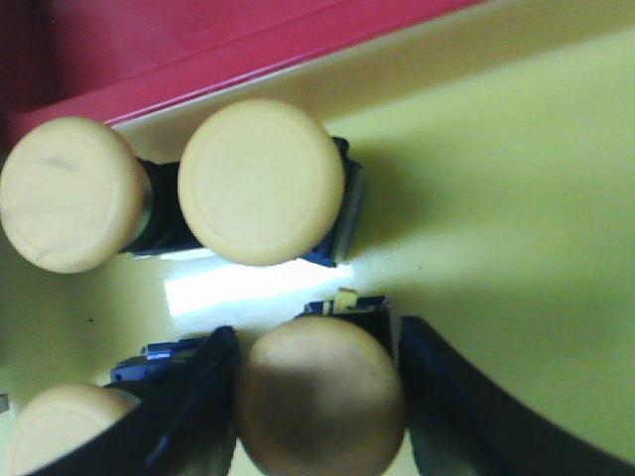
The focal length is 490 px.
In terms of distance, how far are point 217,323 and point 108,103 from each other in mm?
89

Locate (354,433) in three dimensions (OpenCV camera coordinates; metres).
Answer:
(0.008, 0.039, 0.093)

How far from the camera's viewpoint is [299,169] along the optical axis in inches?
4.28

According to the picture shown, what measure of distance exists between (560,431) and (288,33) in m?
0.135

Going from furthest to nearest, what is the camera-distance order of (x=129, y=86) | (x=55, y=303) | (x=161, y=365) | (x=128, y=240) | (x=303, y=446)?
1. (x=55, y=303)
2. (x=129, y=86)
3. (x=161, y=365)
4. (x=128, y=240)
5. (x=303, y=446)

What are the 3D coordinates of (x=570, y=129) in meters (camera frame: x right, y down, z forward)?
(0.088, -0.033, 0.170)

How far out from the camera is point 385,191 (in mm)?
181

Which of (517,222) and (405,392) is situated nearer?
(405,392)

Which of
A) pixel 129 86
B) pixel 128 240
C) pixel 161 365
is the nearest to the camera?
pixel 128 240

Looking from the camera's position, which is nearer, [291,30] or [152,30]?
[291,30]

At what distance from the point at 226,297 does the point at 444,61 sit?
0.117 metres

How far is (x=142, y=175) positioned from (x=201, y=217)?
2.4 centimetres

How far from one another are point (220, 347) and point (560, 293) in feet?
0.403

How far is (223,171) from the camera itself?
112mm

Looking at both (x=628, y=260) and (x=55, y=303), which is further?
(x=55, y=303)

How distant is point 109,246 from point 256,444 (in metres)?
0.060

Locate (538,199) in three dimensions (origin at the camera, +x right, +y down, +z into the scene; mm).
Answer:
(78, -9, 170)

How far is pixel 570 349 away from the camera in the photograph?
0.165 meters

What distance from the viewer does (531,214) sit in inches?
6.71

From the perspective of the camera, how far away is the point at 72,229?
0.395ft

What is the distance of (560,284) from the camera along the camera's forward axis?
167 millimetres

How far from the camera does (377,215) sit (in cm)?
18.1

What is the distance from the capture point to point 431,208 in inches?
6.97
